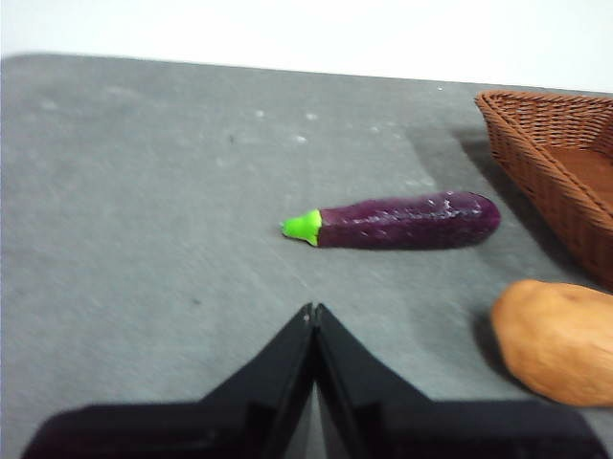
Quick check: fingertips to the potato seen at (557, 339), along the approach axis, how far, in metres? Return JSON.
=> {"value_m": 0.071}
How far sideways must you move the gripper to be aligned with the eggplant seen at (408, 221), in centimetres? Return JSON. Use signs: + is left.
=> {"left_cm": -7.1}
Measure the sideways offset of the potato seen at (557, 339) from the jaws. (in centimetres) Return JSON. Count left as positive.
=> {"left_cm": -12.2}
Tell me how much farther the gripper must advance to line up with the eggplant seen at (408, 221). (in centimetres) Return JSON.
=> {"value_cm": 19.1}
